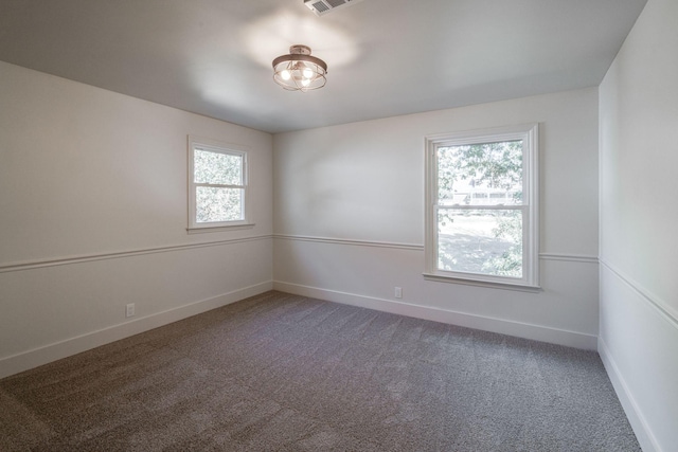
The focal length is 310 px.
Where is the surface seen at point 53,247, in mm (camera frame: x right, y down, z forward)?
(-2497, 185, 2725)

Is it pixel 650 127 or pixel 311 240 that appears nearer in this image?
pixel 650 127

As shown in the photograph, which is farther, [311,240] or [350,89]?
[311,240]

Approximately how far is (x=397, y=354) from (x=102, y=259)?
9.77 ft

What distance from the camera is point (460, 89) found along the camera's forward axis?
117 inches

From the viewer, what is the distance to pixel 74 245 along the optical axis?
9.36ft

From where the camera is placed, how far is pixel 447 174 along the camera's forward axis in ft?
11.9

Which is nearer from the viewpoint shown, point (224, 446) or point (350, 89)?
point (224, 446)

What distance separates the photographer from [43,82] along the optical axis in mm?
2627

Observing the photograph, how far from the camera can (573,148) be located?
2959 mm

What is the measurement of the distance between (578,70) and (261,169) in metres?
3.88

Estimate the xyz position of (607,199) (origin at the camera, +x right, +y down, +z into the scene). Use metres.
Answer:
(2.24, -0.22, 2.60)

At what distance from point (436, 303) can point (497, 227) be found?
111 centimetres

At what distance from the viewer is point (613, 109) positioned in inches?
95.0

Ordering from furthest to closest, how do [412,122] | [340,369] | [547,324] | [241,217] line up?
[241,217] > [412,122] > [547,324] > [340,369]

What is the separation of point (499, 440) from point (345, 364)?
124 cm

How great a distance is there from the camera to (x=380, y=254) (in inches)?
160

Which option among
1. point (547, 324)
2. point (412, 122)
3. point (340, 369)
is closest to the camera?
point (340, 369)

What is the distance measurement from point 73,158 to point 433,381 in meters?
3.66

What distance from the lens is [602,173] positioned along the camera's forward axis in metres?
2.76

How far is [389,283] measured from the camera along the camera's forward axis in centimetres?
401

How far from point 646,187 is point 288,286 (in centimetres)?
416

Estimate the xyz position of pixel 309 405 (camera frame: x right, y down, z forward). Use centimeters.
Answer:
(-20, 123, 213)
